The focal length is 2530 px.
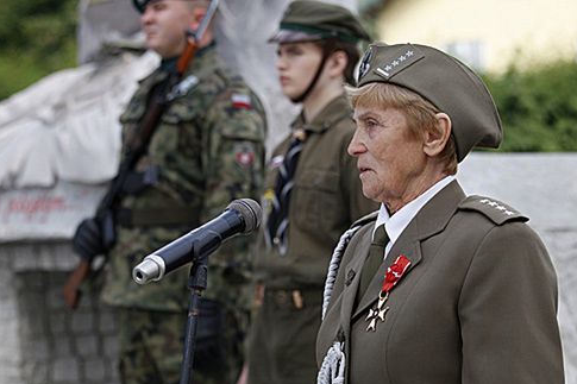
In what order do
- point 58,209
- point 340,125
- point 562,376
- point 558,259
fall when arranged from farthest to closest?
point 58,209 > point 558,259 > point 340,125 > point 562,376

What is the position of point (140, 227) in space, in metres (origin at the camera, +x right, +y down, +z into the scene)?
(-0.51, 0.12, 8.69)

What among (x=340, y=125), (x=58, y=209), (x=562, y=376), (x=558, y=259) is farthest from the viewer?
(x=58, y=209)

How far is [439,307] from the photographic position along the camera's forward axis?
4.20 metres

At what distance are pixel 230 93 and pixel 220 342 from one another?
95 cm

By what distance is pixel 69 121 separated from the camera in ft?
38.8

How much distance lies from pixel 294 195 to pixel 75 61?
2340cm

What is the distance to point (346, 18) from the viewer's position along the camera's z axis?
312 inches

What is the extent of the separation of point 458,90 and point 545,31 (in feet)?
166

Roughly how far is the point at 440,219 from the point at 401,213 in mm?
144

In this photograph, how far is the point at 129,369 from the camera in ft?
28.3

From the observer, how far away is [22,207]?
1186 cm

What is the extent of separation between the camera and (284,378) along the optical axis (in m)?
7.33

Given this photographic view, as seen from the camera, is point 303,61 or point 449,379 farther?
point 303,61

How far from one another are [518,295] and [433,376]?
245 mm

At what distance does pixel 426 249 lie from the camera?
4.39 metres

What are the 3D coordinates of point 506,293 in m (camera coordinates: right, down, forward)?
(0.35, 0.16, 4.06)

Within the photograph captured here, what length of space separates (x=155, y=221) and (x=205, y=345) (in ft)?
2.63

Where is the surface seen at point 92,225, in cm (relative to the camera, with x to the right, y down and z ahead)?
(-70, 12, 905)

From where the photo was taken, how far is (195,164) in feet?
28.2

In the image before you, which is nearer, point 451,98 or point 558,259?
point 451,98

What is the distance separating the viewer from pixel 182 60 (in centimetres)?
875

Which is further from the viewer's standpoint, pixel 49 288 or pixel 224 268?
pixel 49 288
